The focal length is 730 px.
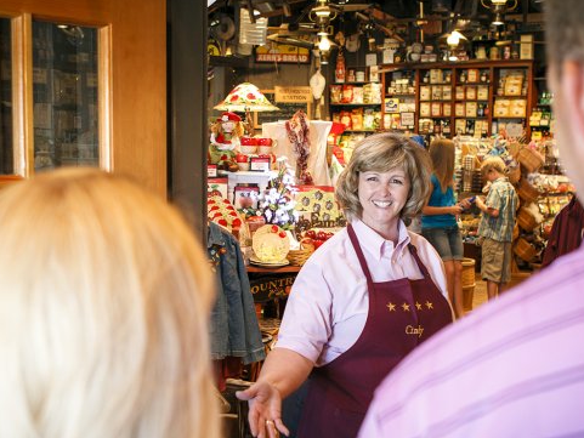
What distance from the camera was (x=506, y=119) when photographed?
12860 mm

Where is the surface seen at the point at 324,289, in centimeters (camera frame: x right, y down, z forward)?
(10, 21, 222)

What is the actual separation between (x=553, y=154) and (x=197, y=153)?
8812 millimetres

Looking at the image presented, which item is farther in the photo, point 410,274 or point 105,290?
point 410,274

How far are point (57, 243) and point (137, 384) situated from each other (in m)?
0.16

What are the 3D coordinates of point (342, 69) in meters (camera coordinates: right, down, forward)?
(1.00, -2.94, 14.31)

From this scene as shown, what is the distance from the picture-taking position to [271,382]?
196 cm

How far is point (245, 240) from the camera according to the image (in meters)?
4.78

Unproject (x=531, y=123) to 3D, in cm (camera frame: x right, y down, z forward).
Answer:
(401, -161, 1228)

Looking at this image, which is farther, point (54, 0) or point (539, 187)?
point (539, 187)

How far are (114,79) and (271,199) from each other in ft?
10.3

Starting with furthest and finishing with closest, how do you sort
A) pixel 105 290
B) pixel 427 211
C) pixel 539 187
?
pixel 539 187 → pixel 427 211 → pixel 105 290

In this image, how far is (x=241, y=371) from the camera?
4065 mm

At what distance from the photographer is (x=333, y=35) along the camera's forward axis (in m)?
13.2

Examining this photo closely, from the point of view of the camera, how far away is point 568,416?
2.36 feet

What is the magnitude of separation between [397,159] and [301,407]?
0.90m

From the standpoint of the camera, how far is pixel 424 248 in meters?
2.48

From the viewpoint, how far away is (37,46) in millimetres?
1723

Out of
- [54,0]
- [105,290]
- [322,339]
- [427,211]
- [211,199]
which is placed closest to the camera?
[105,290]

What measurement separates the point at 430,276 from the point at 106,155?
1.13m

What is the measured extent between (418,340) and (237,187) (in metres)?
3.00

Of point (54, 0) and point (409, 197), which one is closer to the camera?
point (54, 0)

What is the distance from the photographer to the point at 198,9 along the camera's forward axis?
7.14 ft
